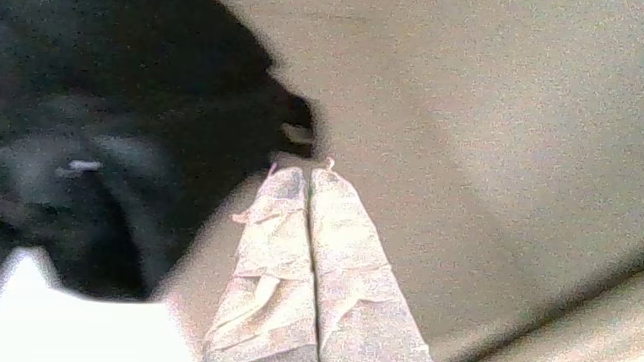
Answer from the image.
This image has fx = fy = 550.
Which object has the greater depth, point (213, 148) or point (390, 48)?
point (390, 48)

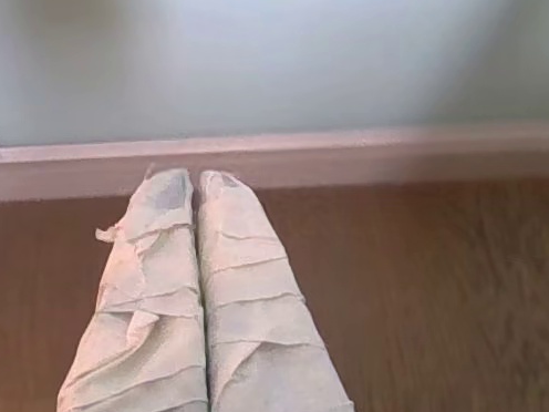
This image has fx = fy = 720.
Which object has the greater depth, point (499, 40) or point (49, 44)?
point (499, 40)

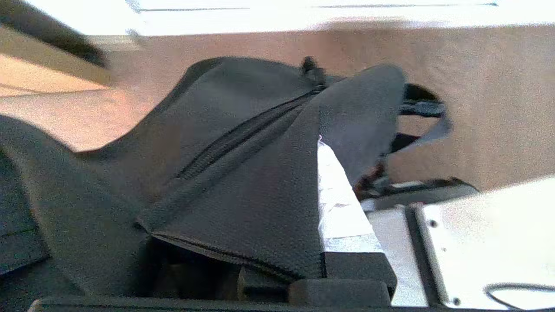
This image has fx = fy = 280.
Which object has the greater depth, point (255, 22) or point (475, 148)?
point (475, 148)

